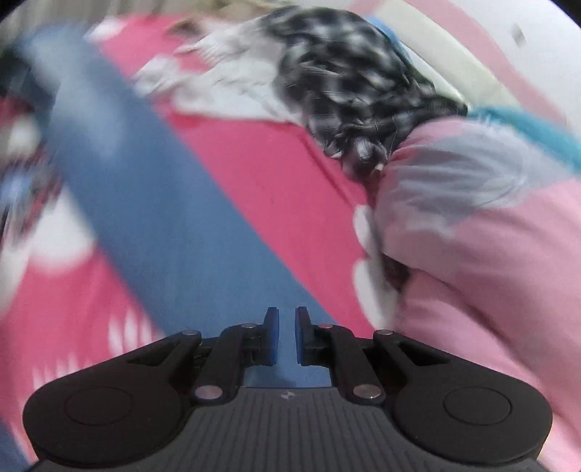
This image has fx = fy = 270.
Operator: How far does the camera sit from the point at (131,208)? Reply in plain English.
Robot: The point at (131,208) sits 20.2 cm from the camera.
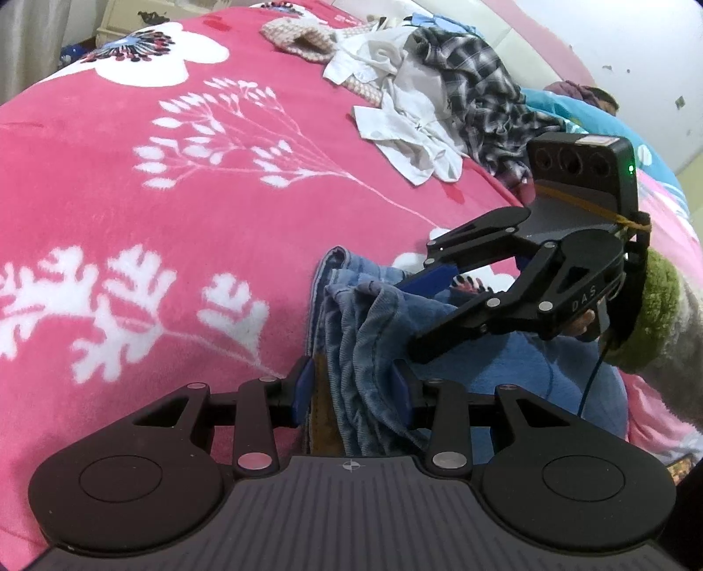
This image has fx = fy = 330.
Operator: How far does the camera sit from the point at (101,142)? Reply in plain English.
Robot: The point at (101,142) sits 15.5 cm from the camera.
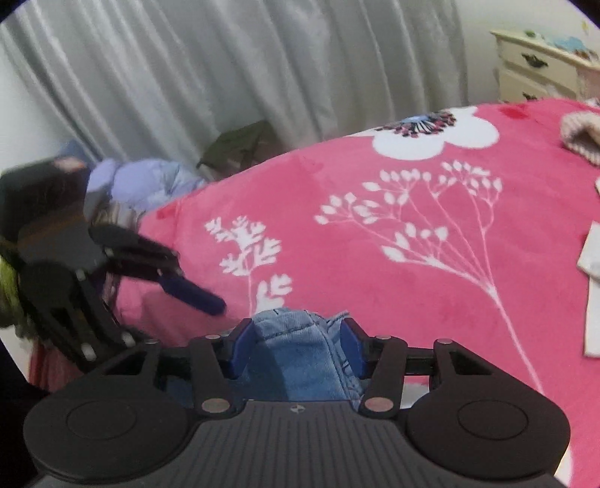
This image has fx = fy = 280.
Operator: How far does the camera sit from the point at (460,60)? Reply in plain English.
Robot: The point at (460,60) sits 87.2 cm from the camera.
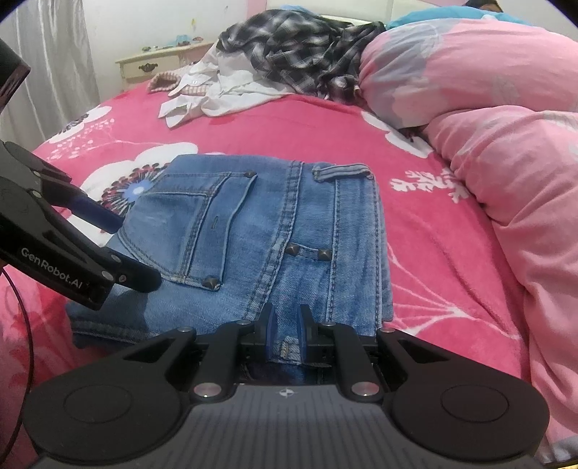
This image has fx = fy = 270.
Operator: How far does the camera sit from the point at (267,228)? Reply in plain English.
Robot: The point at (267,228) sits 20.4 cm from the camera.
